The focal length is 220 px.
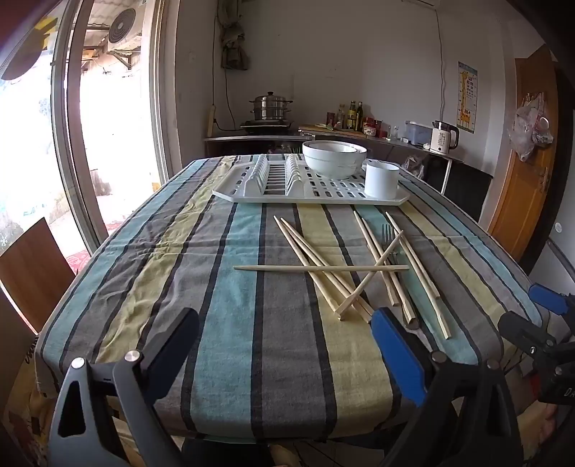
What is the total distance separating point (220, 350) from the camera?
0.513 ft

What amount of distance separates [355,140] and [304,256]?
5.297ft

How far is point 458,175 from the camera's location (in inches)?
54.64

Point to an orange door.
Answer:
(524, 180)

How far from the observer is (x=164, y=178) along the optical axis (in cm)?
119.1

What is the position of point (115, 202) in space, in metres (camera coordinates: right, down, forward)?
(-2.060, -0.542, 2.094)

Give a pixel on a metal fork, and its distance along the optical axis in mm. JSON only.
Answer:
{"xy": [386, 241], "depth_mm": 288}

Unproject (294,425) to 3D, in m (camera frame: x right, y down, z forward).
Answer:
(0.007, 0.121, 0.113)

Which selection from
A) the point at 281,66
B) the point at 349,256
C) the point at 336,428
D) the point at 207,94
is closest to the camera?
the point at 336,428

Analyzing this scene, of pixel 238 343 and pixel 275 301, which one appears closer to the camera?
pixel 238 343

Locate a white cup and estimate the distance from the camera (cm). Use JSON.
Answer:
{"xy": [381, 178], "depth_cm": 36.9}

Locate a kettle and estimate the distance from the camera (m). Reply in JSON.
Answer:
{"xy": [443, 138], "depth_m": 1.069}

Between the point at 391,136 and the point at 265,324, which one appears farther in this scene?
the point at 391,136

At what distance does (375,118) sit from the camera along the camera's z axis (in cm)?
146.8

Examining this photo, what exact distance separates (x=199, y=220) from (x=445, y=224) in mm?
452

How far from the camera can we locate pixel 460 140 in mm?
1374

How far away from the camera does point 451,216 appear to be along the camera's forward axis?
0.38 metres

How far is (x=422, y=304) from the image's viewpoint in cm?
19.5

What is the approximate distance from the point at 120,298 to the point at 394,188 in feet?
1.53

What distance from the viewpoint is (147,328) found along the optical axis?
0.17 meters

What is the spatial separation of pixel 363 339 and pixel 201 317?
0.470 ft

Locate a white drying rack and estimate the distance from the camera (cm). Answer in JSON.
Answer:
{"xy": [313, 189], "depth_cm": 43.3}

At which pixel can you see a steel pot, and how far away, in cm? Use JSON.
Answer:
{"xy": [270, 103], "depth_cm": 129.3}
